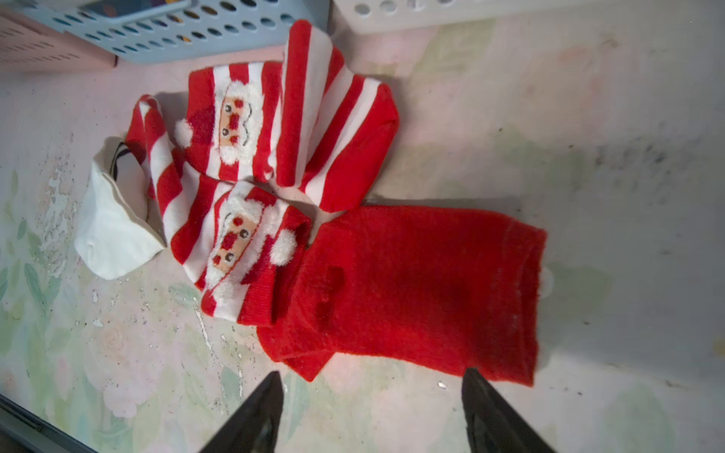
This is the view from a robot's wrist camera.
(1) For the next grasp on the plain red fabric sock at pixel <416, 284>, shift left or shift right?
Solution: Right.
(2) What lateral offset do the fingertips have to make up to be aligned with the blue basket at pixel <187, 29>?
Solution: 12.1 cm left.
(3) What forward advance puts the fingertips level with the plain red fabric sock at pixel <416, 284>?
Solution: 4.9 cm.
